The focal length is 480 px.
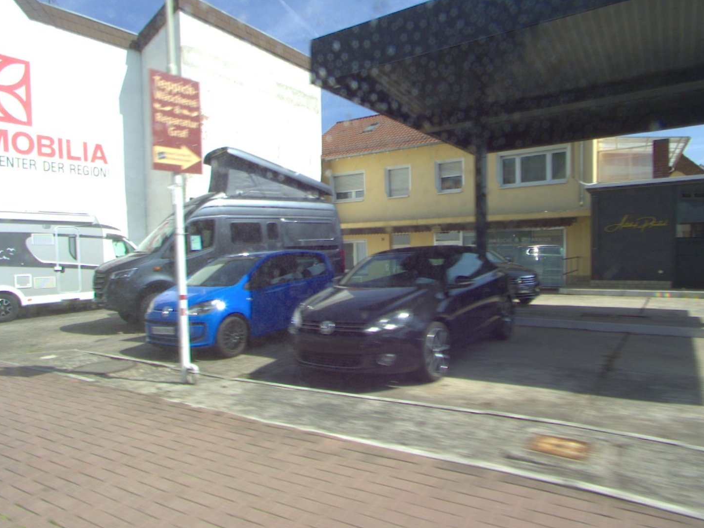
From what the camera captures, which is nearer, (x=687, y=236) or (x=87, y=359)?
(x=87, y=359)

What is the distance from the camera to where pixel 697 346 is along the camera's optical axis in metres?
6.63

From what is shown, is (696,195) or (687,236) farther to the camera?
(687,236)

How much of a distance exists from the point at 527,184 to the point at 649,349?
43.3ft

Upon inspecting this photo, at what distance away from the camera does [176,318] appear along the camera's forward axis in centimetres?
689

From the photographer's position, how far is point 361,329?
5.13m

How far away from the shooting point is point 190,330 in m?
7.01

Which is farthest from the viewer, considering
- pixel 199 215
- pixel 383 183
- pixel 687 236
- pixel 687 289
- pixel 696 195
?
pixel 383 183

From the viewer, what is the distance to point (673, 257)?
13.2 meters

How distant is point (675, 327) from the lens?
7.41 meters

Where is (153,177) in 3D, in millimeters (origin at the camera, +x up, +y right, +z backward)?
(971, -2332, -5652)

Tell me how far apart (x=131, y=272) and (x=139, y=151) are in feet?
16.7

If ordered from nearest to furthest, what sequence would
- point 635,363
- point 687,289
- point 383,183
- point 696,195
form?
point 635,363 < point 687,289 < point 696,195 < point 383,183

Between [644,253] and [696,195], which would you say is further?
[696,195]

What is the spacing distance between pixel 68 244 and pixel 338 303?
11867mm

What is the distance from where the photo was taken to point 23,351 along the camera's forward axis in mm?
7491

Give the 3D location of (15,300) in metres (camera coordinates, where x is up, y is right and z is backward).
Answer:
(-0.95, -9.01, -12.81)

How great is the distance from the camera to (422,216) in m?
20.9

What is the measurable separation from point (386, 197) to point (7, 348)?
53.8ft

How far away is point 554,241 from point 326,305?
15105mm

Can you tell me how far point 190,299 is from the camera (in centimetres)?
711

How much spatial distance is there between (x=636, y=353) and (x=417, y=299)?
117 inches

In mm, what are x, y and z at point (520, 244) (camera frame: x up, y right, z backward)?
(736, 6583, -18890)
